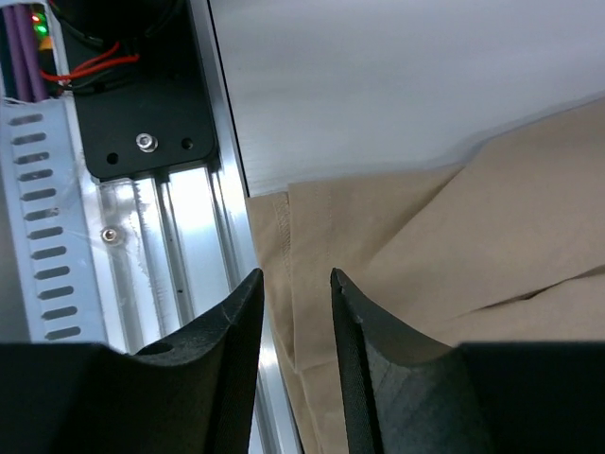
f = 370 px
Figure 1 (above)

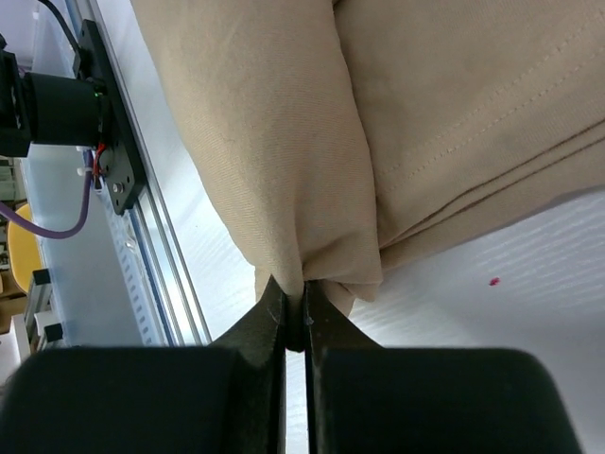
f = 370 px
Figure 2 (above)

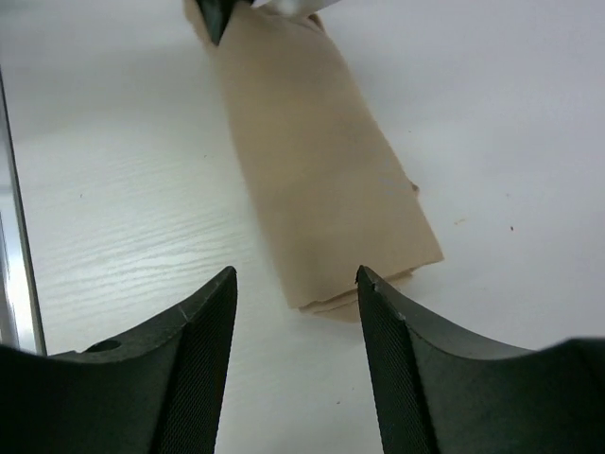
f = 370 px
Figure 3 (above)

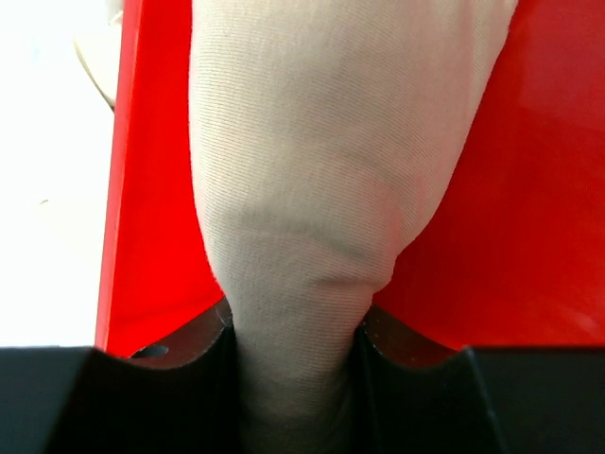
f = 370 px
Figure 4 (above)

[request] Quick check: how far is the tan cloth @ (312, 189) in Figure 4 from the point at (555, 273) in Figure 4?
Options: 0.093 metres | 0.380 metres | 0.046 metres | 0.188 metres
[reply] 0.093 metres
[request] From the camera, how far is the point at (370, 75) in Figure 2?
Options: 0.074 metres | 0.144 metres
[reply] 0.144 metres
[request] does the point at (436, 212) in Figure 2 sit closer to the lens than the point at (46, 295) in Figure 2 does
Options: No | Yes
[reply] Yes
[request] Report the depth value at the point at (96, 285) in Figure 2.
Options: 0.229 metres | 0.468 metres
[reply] 0.468 metres
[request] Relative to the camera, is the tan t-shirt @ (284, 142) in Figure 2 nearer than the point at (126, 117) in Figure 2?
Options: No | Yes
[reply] Yes
